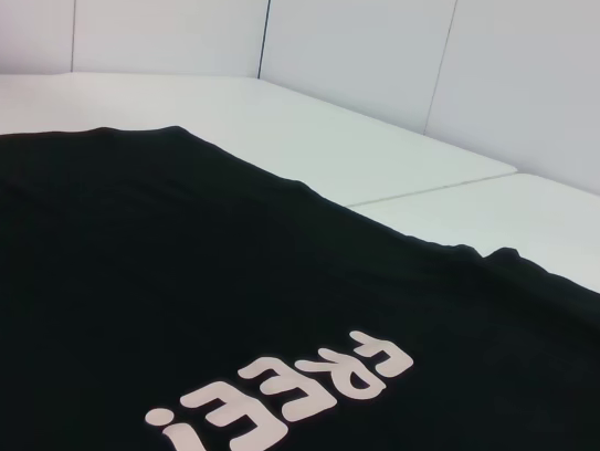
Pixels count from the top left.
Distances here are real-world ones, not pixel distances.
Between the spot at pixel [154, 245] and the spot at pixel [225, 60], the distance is 77.8 cm.
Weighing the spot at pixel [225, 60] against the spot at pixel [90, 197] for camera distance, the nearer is the spot at pixel [90, 197].
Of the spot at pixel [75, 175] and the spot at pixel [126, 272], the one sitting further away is the spot at pixel [75, 175].
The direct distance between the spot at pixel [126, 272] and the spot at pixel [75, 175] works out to 18.9 cm.
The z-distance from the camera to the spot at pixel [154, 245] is 50.6 cm.
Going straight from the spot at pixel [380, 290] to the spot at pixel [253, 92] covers 71.2 cm.
